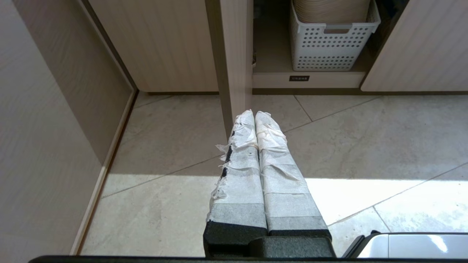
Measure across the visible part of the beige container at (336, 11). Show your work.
Real size: about 22.7 cm
Endpoints: (296, 11), (367, 11)
Size in the image = 367 - 296 = 71 px
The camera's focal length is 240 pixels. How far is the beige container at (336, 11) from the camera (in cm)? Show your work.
Depth = focal length * real size / size in the image = 240 * 22.7 / 71 = 76.7 cm
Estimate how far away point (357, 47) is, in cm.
79.1
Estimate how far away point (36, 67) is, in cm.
51.4
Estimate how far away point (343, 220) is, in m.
0.673
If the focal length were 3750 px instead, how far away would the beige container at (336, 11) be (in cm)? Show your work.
Depth = focal length * real size / size in the image = 3750 * 22.7 / 71 = 1198.9 cm
